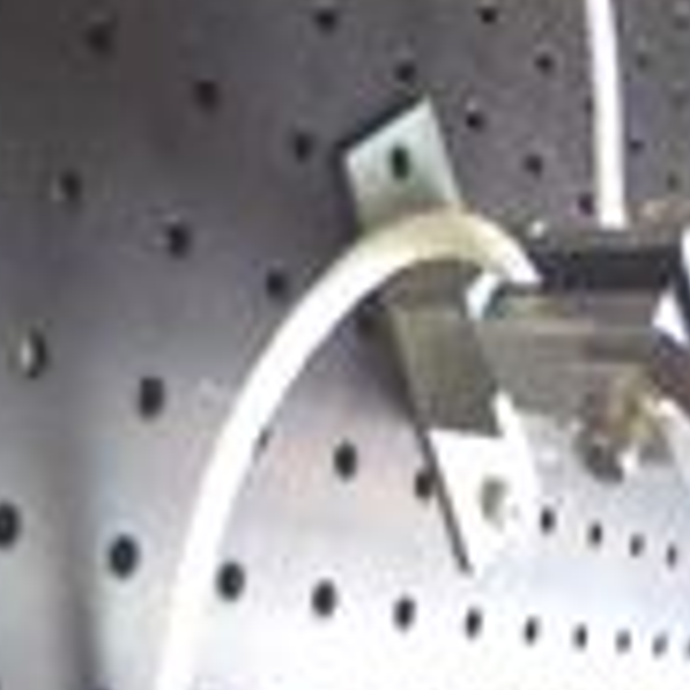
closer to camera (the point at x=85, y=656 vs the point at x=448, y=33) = the point at x=85, y=656
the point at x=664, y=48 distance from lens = 0.261 m
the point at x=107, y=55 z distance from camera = 0.148 m
